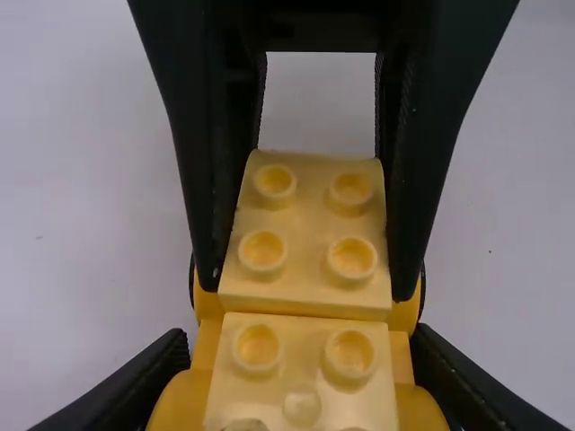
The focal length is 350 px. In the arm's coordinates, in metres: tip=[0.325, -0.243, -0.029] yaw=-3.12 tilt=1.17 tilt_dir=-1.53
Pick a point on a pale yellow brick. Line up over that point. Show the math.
Pale yellow brick: pixel (302, 385)
Going straight down, the gripper lands at: (297, 346)
Offset right in the picture ≈ 0.003 m
Offset up in the picture ≈ -0.019 m
Picture right, in the arm's axes = (cos(yaw), sin(yaw)) = (cos(-3.12), sin(-3.12)) = (-1.000, -0.022)
Picture up, in the arm's axes = (-sin(yaw), cos(yaw)) = (0.022, -1.000)
Move = offset right · picture right + offset up · picture up = 0.003 · (-1.000, -0.022) + (-0.019) · (0.022, -1.000) = (-0.003, 0.019) m
Goal = tip + move = (0.325, -0.243) + (-0.003, 0.019) = (0.322, -0.224) m
Length of the move = √((-0.003)² + 0.019²) = 0.019 m
Lined up before the move (within 0.02 m)? 0.019 < 0.02, so yes
